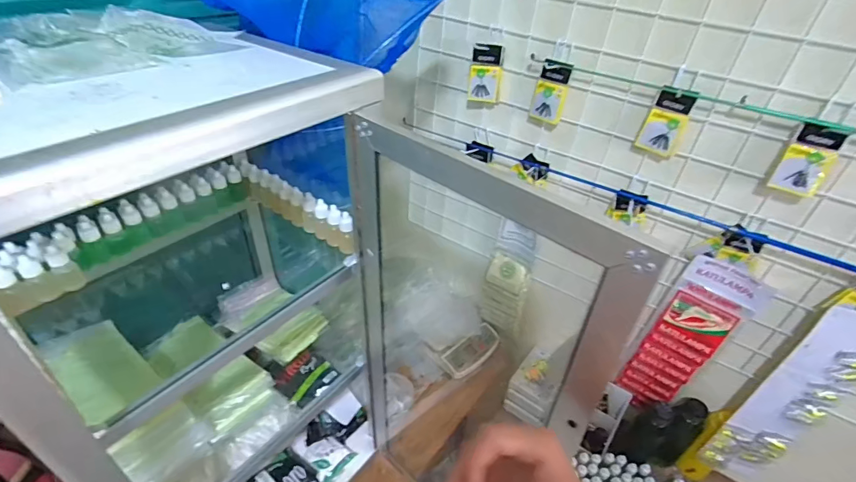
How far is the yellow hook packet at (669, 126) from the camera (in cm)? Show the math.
Edges: (679, 90), (653, 154)
Actual size: about 10.3 cm
Apparent size = sqrt((679 - 653)^2 + (154 - 90)^2) = 69 px
Focal length: about 430 px
Distance from the camera = focal length * actual size / apparent size = 430 * 10.3 / 69 = 64.2 cm
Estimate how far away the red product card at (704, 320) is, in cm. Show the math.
Edges: (741, 267), (622, 388)
Actual size: about 31.3 cm
Apparent size = sqrt((741 - 622)^2 + (388 - 267)^2) = 170 px
Distance from the camera = focal length * actual size / apparent size = 430 * 31.3 / 170 = 79.2 cm
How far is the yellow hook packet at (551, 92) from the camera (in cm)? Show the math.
Edges: (559, 61), (542, 122)
Actual size: about 10.5 cm
Apparent size = sqrt((559 - 542)^2 + (122 - 61)^2) = 63 px
Distance from the camera = focal length * actual size / apparent size = 430 * 10.5 / 63 = 71.7 cm
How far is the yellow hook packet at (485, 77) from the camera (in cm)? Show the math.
Edges: (489, 43), (481, 102)
Actual size: about 10.3 cm
Apparent size = sqrt((489 - 481)^2 + (102 - 43)^2) = 60 px
Distance from the camera = focal length * actual size / apparent size = 430 * 10.3 / 60 = 73.8 cm
